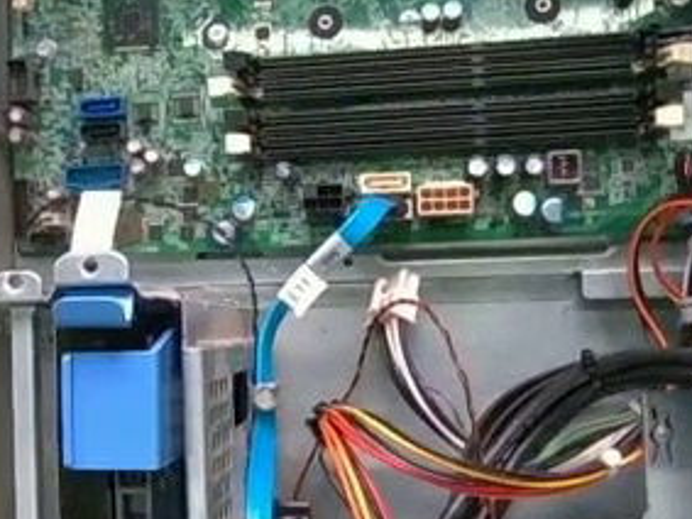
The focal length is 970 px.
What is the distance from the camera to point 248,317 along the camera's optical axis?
0.967 feet

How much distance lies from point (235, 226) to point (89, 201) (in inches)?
2.63

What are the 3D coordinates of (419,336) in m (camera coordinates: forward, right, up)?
(0.352, 0.025, -0.028)

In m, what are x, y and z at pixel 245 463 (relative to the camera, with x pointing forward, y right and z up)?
(0.277, -0.029, -0.059)

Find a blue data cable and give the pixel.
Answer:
[262, 481]

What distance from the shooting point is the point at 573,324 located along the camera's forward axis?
0.353 m

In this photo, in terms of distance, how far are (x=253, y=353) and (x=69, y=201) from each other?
0.106 meters

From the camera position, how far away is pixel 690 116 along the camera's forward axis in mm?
342

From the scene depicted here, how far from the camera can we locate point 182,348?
21.9cm

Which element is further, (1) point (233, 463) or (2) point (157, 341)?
(1) point (233, 463)

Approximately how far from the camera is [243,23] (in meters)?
0.355

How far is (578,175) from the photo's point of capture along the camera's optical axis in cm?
34.0

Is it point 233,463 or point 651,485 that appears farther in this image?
point 651,485

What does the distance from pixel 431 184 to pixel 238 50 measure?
3.17 inches

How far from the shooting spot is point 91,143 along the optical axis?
352 mm

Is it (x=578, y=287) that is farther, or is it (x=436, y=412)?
(x=578, y=287)

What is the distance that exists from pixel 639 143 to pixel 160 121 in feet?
0.549

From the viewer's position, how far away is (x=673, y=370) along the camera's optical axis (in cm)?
28.4
